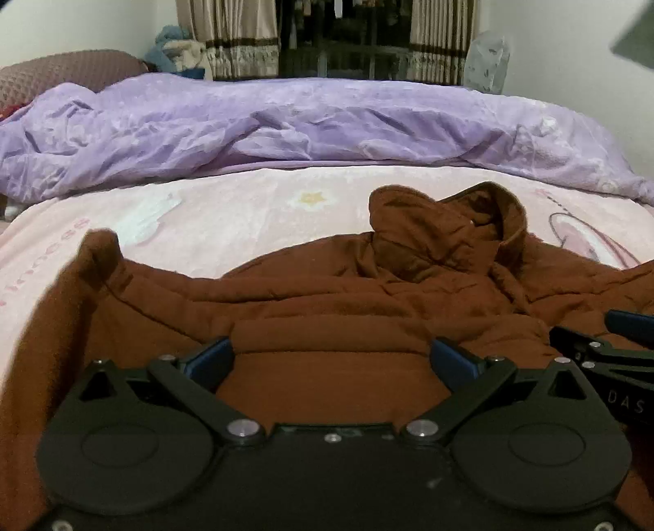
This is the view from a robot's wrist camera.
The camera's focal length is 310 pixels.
Looking at this photo, what's the depth of the point at x=103, y=222?
Depth: 303 millimeters.
What's the depth to the point at x=282, y=172?
397 millimeters from the camera.
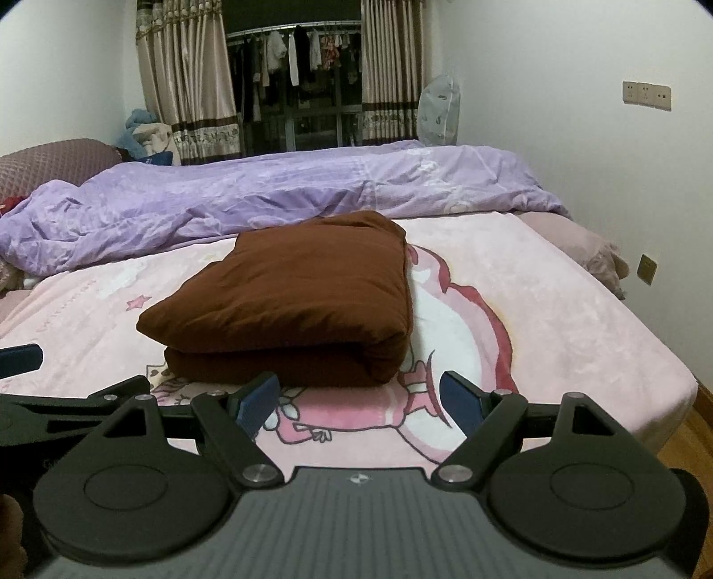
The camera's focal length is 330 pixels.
Looking at this photo, what's the depth of the point at x=218, y=146?
Depth: 2269 millimeters.
What's the depth to the point at x=602, y=204?
1087 millimeters from the camera.
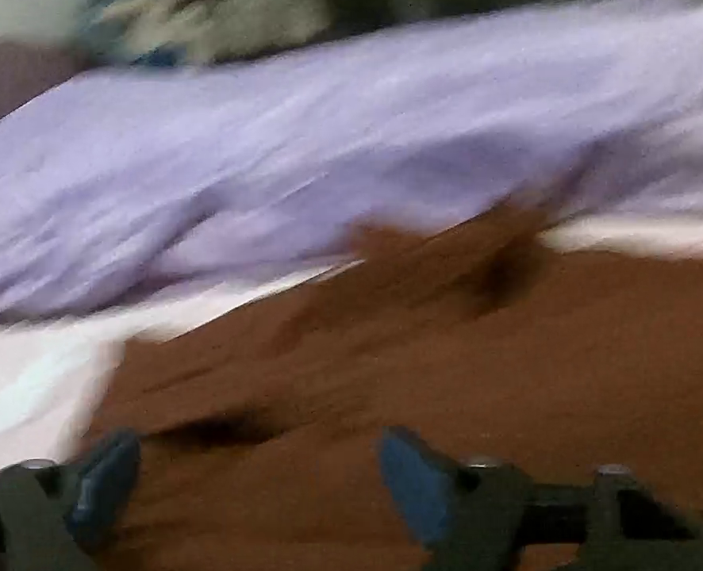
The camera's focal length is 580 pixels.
Looking at this photo, what's the depth of the point at x=529, y=333?
Depth: 348 millimeters.
What's the depth to the point at x=151, y=33?
2260 millimeters from the camera.
